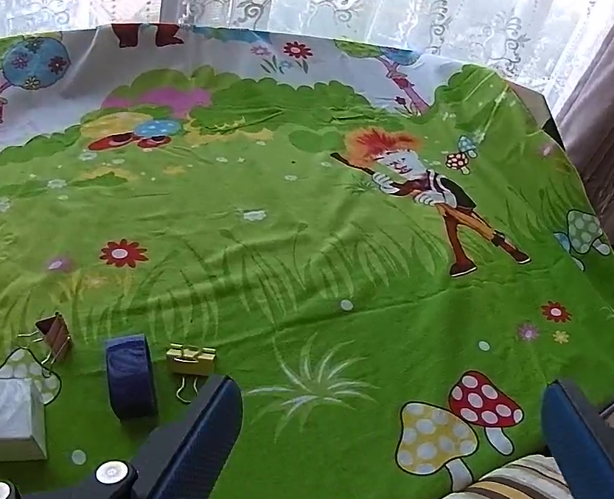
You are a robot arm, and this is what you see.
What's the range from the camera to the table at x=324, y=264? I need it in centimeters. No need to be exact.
It's about 39 cm away.

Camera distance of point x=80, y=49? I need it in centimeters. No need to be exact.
53 cm, roughly.

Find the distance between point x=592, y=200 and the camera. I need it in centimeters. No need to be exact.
Roughly 106 cm from the viewpoint.

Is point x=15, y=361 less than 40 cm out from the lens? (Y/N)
Y

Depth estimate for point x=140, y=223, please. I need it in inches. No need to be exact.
It's about 15 in away.

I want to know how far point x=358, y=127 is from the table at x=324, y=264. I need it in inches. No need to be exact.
Around 10 in, point to point.

